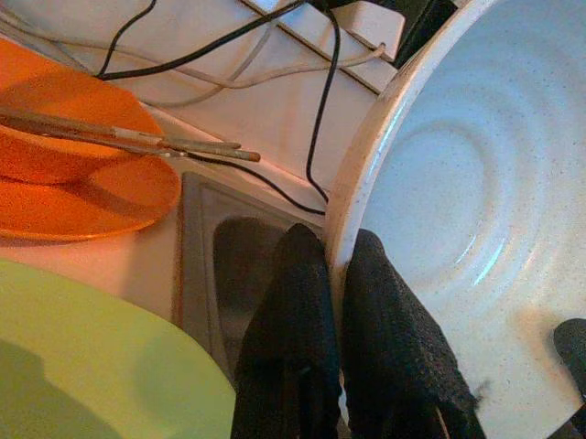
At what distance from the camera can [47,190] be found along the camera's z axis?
268 mm

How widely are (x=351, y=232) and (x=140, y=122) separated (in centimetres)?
32.1

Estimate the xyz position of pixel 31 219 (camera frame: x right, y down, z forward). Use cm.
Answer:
(-16.7, -0.2, 23.4)

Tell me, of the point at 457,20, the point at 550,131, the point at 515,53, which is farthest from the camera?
the point at 550,131

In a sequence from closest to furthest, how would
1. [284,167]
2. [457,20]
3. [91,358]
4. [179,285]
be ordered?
[457,20] → [91,358] → [179,285] → [284,167]

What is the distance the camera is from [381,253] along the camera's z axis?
0.258ft

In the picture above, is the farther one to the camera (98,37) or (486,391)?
(98,37)

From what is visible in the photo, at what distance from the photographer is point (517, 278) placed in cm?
17.0

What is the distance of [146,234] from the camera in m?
0.30

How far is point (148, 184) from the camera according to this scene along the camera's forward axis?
0.34 metres

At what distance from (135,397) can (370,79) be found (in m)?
0.46

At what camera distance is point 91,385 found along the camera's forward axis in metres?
0.17

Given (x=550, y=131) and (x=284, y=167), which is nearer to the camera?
(x=550, y=131)

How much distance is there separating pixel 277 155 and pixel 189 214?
20.9 cm

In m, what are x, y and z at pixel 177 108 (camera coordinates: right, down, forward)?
(-0.149, -0.145, 0.470)

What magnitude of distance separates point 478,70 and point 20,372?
210 millimetres

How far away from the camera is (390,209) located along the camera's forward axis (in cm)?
13.6

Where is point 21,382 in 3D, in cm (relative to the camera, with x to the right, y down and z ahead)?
(-11.1, 6.5, 15.1)

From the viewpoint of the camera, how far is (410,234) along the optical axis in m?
0.15

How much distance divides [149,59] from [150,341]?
343 mm

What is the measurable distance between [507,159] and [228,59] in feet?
1.24

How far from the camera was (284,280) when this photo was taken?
2.78 inches

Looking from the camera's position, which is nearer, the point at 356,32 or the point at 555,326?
the point at 555,326
